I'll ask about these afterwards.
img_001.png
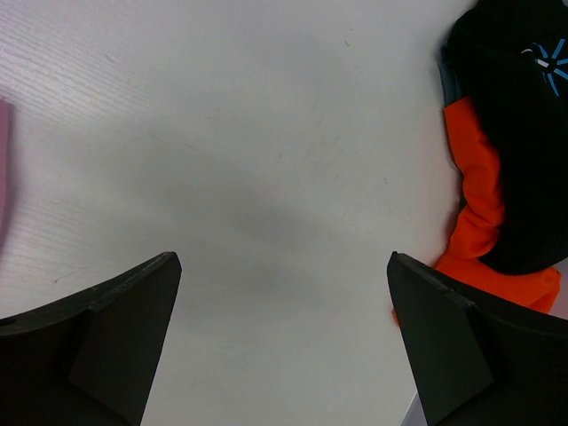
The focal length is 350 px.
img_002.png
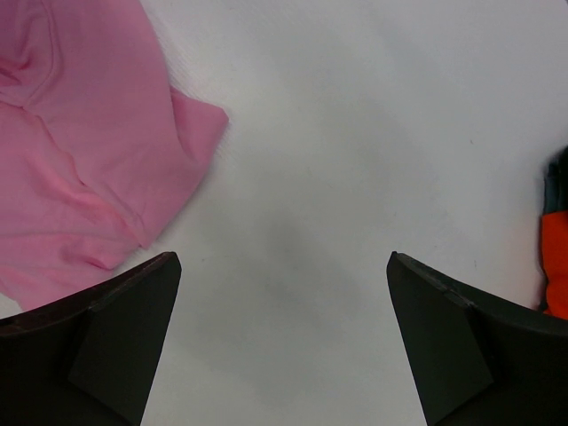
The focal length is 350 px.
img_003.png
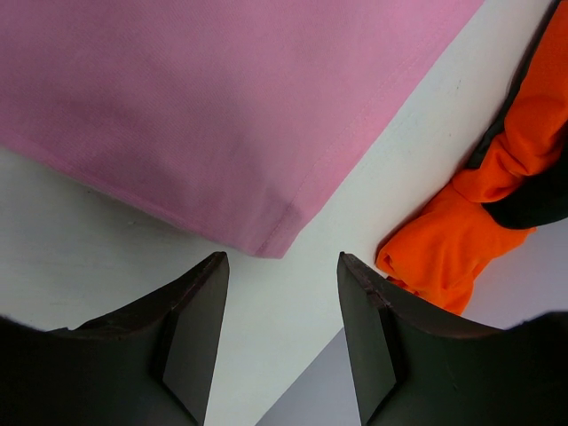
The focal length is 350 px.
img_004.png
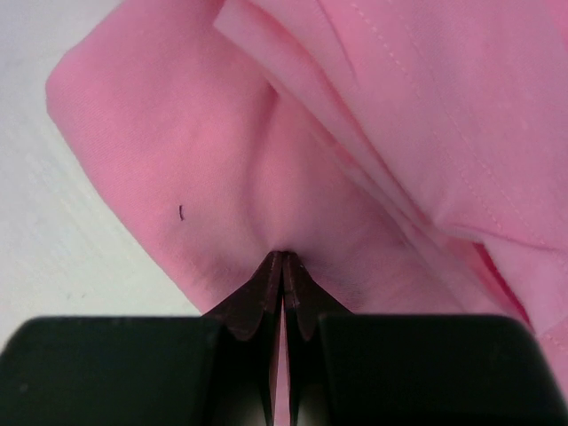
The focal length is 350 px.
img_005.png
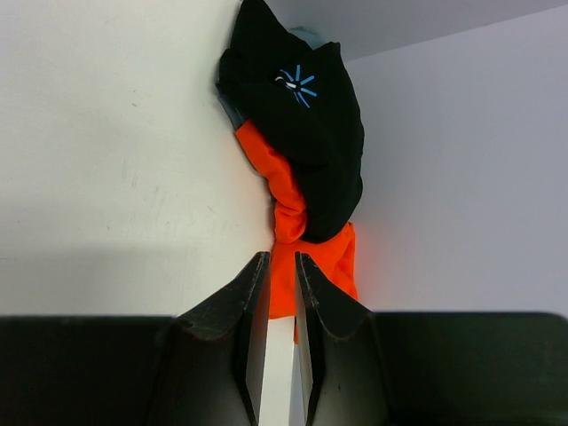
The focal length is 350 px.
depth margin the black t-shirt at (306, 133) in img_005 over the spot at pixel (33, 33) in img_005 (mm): 130
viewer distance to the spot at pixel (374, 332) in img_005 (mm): 34
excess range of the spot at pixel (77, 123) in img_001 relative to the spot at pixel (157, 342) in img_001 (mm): 79
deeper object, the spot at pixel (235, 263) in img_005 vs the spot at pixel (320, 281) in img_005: spot at pixel (235, 263) in img_005
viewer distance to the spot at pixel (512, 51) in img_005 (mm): 441
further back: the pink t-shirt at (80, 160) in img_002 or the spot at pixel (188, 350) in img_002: spot at pixel (188, 350) in img_002
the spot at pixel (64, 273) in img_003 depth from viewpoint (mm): 117
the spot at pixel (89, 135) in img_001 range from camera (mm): 208
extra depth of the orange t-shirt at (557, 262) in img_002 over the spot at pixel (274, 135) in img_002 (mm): 69
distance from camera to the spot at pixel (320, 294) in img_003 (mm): 281
